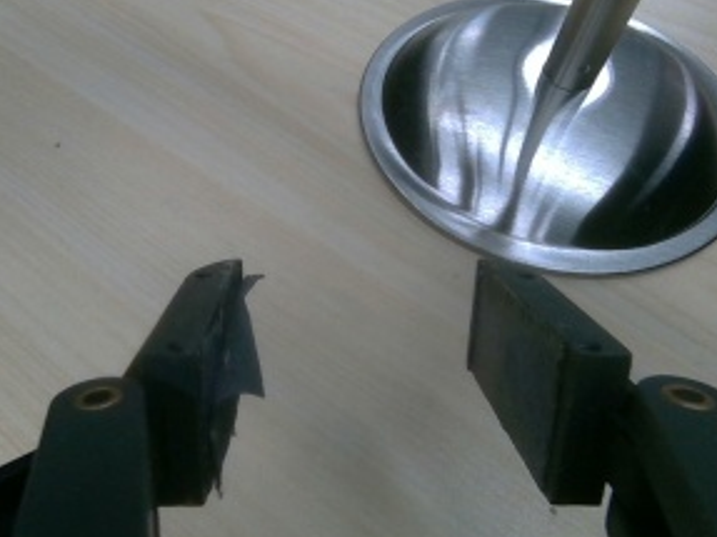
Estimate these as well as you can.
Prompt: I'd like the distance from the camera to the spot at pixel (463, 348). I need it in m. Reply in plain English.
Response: The camera is separated from the spot at pixel (463, 348) by 0.18m.

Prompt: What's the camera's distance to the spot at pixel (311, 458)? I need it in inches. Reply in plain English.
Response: The spot at pixel (311, 458) lies at roughly 6in from the camera.

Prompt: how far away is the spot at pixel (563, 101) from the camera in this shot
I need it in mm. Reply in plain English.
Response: The camera sees the spot at pixel (563, 101) at a depth of 215mm.

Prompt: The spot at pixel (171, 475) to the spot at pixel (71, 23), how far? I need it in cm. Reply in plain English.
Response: The spot at pixel (171, 475) and the spot at pixel (71, 23) sit about 25cm from each other.

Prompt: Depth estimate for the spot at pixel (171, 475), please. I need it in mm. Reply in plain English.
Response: The spot at pixel (171, 475) appears at a camera distance of 73mm.

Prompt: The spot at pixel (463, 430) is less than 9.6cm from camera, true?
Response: no

